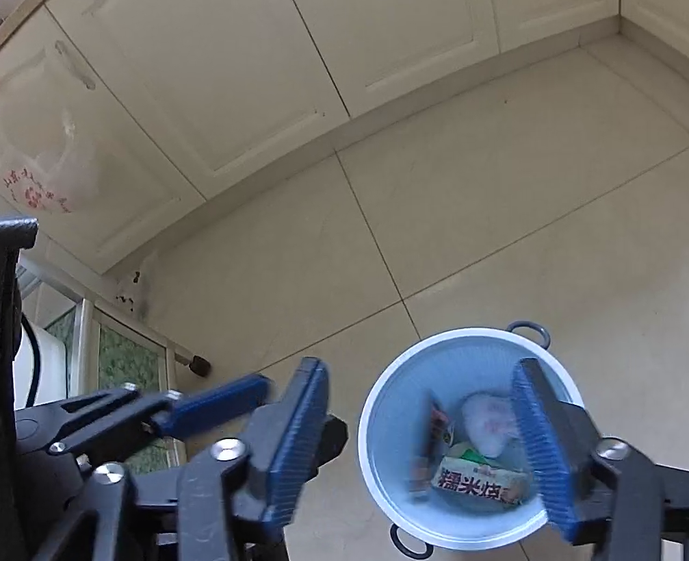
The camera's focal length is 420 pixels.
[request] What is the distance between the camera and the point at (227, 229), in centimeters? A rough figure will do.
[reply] It's 108 cm away.
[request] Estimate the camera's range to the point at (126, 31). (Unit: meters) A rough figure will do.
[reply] It's about 0.64 m away.
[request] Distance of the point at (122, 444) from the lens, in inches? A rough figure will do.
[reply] I'd say 6 in.
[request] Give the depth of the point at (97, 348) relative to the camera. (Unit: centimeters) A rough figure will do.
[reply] The point at (97, 348) sits about 66 cm away.
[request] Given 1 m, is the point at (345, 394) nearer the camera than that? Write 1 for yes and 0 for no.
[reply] 1
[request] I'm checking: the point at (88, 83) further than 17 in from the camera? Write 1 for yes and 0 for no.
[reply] 1
